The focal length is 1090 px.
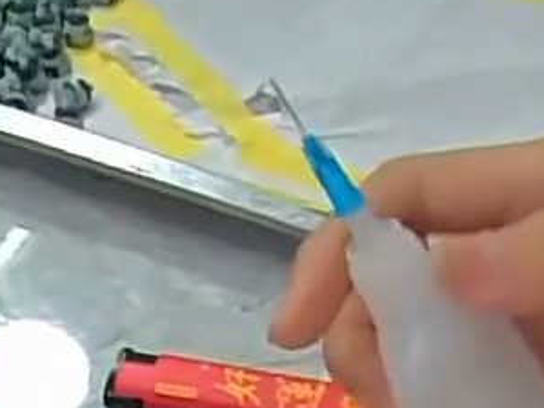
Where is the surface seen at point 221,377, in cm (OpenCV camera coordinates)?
(-1.4, 4.7, 29.4)

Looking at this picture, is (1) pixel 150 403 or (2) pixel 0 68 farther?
(2) pixel 0 68

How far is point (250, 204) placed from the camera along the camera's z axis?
1.111 feet

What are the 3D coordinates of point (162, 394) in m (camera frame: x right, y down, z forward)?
(-0.029, 0.050, 0.292)

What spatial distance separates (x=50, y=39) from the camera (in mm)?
429

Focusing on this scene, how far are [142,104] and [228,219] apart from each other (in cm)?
8.7

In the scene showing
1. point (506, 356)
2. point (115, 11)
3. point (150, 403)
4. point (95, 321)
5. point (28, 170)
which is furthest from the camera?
point (115, 11)

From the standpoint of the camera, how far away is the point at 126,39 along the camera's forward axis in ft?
1.461

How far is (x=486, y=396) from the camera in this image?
0.733 feet

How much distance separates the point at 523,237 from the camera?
217 millimetres

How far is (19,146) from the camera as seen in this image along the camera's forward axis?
0.371 m

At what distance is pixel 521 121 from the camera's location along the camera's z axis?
0.437 meters

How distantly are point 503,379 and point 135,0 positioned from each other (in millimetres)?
298

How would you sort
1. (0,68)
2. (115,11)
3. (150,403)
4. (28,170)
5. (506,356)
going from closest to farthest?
(506,356)
(150,403)
(28,170)
(0,68)
(115,11)

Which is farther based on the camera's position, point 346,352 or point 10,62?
point 10,62

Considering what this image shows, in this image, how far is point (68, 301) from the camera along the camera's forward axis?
1.092ft

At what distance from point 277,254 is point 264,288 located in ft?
0.039

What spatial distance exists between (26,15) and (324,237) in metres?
0.268

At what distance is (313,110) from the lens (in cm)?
41.0

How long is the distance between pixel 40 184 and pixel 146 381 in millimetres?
109

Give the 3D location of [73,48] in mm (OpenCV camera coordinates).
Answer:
(-80, -63, 444)

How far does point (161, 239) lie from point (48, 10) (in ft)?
0.462

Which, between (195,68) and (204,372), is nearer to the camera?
(204,372)
